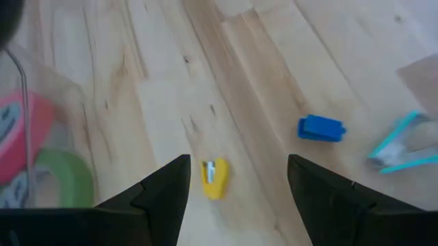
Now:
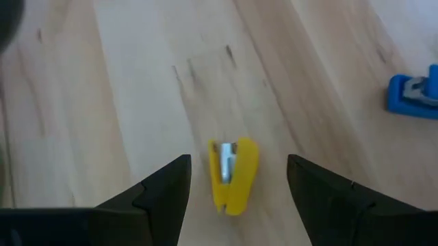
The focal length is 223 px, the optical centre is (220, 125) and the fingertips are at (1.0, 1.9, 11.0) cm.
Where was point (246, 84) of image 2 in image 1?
[222, 127]
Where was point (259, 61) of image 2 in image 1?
[229, 112]
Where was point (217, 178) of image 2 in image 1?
[205, 181]
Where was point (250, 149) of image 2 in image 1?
[221, 164]
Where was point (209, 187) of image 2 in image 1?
[200, 185]
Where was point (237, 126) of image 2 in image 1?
[218, 152]
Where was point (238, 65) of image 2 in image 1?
[217, 116]
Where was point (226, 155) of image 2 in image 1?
[210, 168]
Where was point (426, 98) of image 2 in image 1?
[309, 131]
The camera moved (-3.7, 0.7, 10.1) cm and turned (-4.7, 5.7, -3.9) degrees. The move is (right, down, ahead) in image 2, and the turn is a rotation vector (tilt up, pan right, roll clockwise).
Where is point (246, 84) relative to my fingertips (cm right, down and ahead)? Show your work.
Same point in image 1: (222, 127)
Lens distortion: small
With the camera's turn undone = (222, 127) rotated by (4.7, -5.7, 3.9) degrees = (200, 108)
Disparity in x = 200 - 246 = -46 px
Pixels from centre = 200 - 220 = -20 px
Depth = (focal length * move right - pixels from centre * move ahead) / disparity = (223 * (-3.7) - (-20) * 10.1) / (-46) = (-825.1 - (-202)) / (-46) = -623.1 / (-46) = 13.5 cm
Right of the camera = (x - centre x) * depth / focal length = (246 - 220) * 13.5 / 223 = 1.6 cm
Down from the camera = (y - centre y) * depth / focal length = (84 - 125) * 13.5 / 223 = -2.5 cm
Offset = (right, down, depth) - fingertips = (1.6, -2.5, 13.5) - (1.0, 1.9, 11.0) = (0.6, -4.4, 2.5) cm
Would closing now pinch that exact spot? no
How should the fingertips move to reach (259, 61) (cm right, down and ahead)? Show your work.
Same point in image 1: (229, 112)
Lens distortion: small
With the camera's turn undone = (229, 112) rotated by (4.7, -5.7, 3.9) degrees = (208, 93)
Disparity in x = 208 - 259 = -51 px
Pixels from centre = 208 - 220 = -12 px
Depth = (focal length * move right - pixels from centre * move ahead) / disparity = (223 * (-3.7) - (-12) * 10.1) / (-51) = (-825.1 - (-121.2)) / (-51) = -703.9 / (-51) = 13.8 cm
Right of the camera = (x - centre x) * depth / focal length = (259 - 220) * 13.8 / 223 = 2.4 cm
Down from the camera = (y - centre y) * depth / focal length = (61 - 125) * 13.8 / 223 = -4.0 cm
Offset = (right, down, depth) - fingertips = (2.4, -4.0, 13.8) - (1.0, 1.9, 11.0) = (1.4, -5.9, 2.8) cm
Would closing now pinch that exact spot? no
